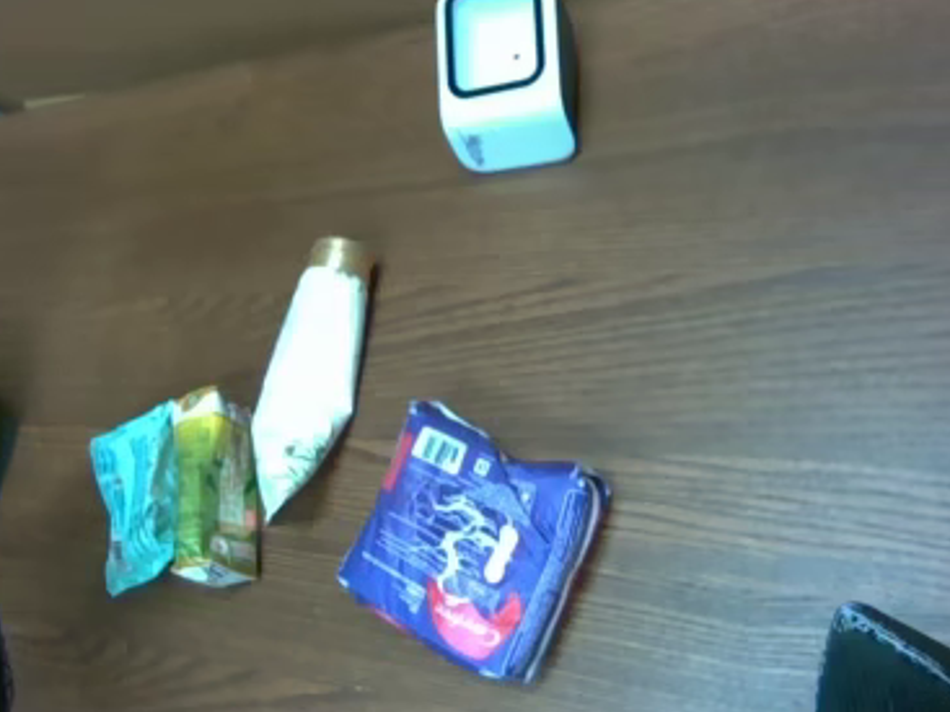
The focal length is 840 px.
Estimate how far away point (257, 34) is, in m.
0.814
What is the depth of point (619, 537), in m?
0.494
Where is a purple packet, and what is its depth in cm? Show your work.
Position in the image: (464, 560)
Opposite edges: (378, 502), (569, 587)
Span in the image = sqrt((569 - 378)**2 + (587 - 502)**2) = 209 px
Actual span ~ 12.2 cm
Distance = focal length * actual span / span in the image = 840 * 12.2 / 209 = 49.0 cm
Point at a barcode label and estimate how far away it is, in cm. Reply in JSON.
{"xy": [436, 449], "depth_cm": 50.2}
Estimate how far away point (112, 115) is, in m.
0.897
